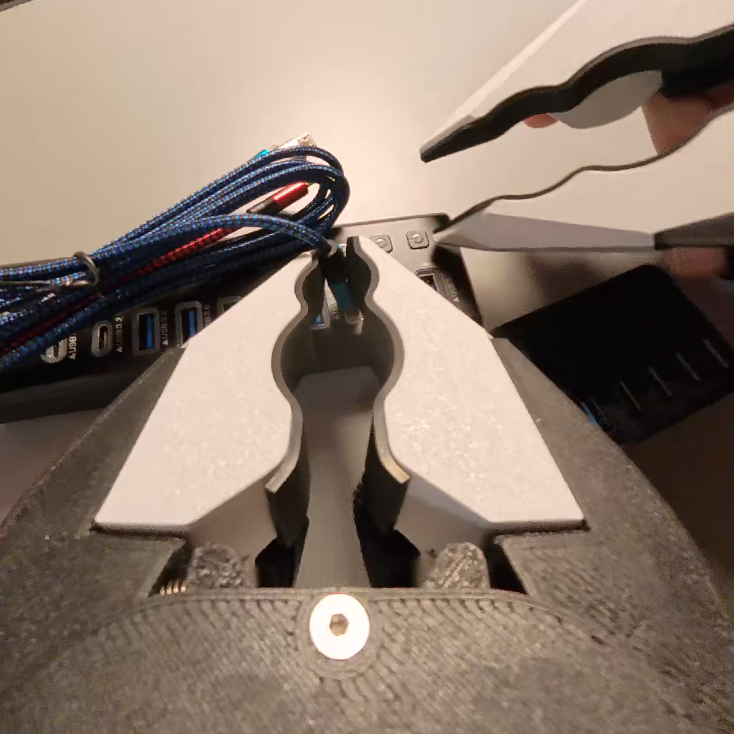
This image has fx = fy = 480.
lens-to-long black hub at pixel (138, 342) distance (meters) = 0.145
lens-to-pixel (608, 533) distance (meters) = 0.069
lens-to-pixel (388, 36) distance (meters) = 0.238
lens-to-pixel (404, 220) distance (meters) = 0.172
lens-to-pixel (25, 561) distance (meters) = 0.062
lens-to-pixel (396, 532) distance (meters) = 0.160
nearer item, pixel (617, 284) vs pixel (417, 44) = pixel (617, 284)
